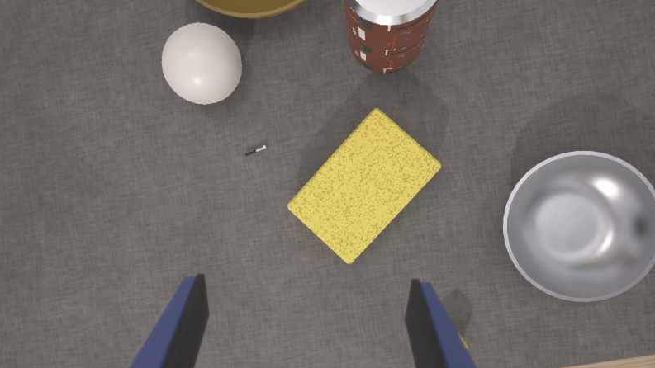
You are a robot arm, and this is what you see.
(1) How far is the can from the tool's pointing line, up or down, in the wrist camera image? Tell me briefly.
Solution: The can is 43 mm up.
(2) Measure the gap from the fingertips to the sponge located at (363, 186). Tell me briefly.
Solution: 237 mm, roughly.
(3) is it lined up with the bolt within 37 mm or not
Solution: no
